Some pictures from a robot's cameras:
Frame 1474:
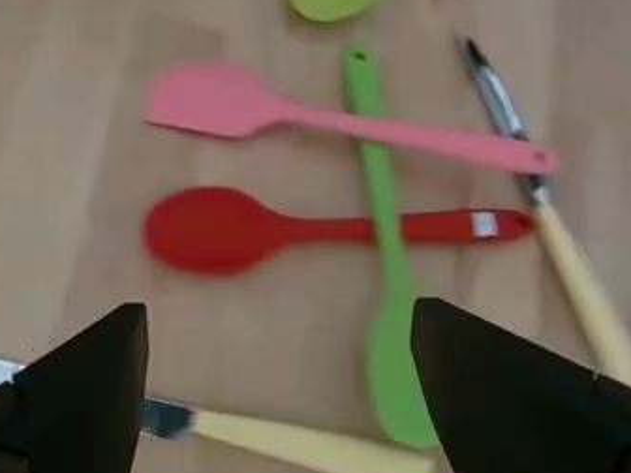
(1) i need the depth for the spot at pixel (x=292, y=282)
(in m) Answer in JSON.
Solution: {"estimate_m": 0.296}
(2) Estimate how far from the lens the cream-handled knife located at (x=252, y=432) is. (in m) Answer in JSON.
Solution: {"estimate_m": 0.268}
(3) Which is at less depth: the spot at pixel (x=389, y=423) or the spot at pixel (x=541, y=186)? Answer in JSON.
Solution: {"estimate": "spot at pixel (x=389, y=423)"}
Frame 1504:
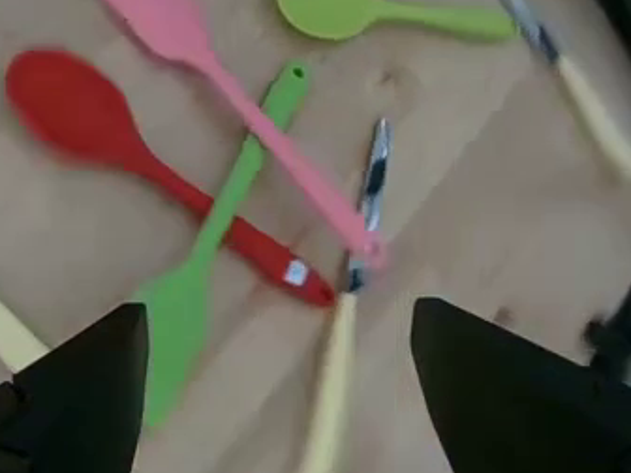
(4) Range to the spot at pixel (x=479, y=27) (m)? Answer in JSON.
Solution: {"estimate_m": 0.414}
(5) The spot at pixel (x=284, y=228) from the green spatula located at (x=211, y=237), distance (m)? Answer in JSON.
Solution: {"estimate_m": 0.055}
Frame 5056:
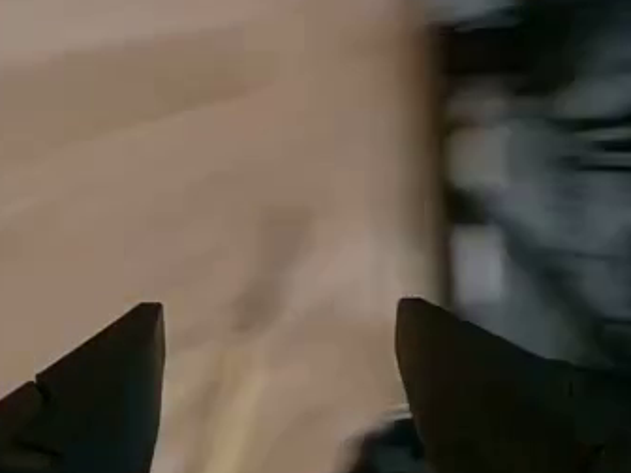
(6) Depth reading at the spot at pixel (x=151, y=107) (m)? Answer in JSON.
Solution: {"estimate_m": 0.335}
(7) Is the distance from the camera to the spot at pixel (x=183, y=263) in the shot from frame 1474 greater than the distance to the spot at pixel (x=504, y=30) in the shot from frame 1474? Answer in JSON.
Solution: {"estimate": false}
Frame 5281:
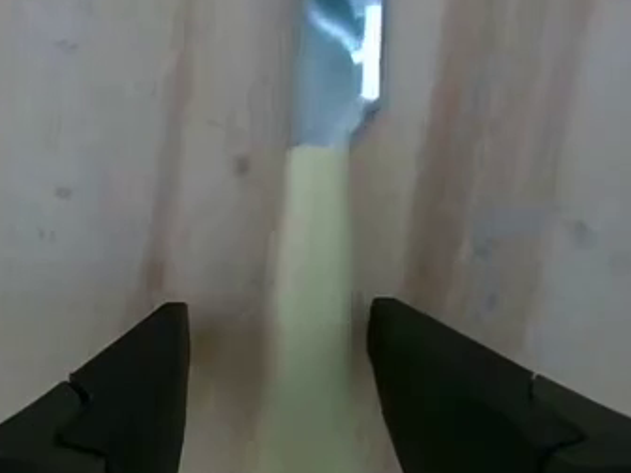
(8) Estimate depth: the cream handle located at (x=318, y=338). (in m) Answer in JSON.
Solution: {"estimate_m": 0.109}
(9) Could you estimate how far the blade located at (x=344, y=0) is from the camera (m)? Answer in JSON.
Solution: {"estimate_m": 0.106}
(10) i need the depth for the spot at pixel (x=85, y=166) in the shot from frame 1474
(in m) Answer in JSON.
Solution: {"estimate_m": 0.280}
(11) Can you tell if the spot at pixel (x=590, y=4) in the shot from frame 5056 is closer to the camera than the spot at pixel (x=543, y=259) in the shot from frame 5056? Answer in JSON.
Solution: {"estimate": true}
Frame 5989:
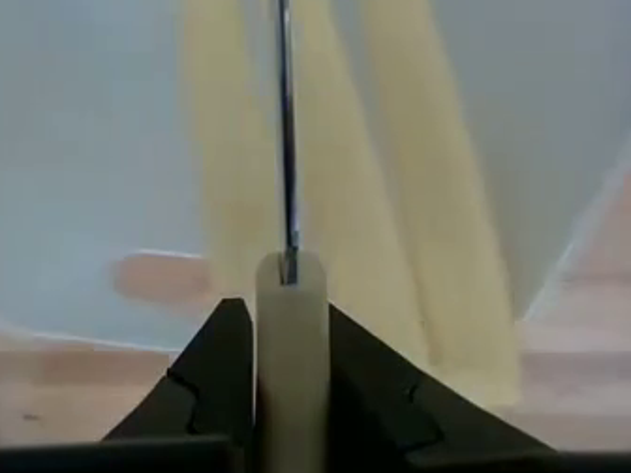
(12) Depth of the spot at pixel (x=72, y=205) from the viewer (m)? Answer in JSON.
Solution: {"estimate_m": 0.219}
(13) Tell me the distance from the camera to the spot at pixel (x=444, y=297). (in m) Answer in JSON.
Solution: {"estimate_m": 0.266}
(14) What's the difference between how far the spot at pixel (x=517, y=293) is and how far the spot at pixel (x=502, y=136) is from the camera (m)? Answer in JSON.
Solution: {"estimate_m": 0.053}
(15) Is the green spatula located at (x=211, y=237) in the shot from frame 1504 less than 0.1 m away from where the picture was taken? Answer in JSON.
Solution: {"estimate": false}
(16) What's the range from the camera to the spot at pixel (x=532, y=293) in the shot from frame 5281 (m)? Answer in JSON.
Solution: {"estimate_m": 0.113}
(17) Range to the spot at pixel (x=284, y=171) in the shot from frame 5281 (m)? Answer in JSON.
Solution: {"estimate_m": 0.107}
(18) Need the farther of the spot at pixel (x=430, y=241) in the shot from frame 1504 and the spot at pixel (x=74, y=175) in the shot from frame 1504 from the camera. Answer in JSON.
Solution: {"estimate": "spot at pixel (x=430, y=241) in the shot from frame 1504"}
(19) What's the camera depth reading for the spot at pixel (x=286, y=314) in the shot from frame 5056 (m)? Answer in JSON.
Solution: {"estimate_m": 0.474}
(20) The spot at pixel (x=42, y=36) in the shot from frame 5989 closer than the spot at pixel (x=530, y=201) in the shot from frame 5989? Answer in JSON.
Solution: {"estimate": true}
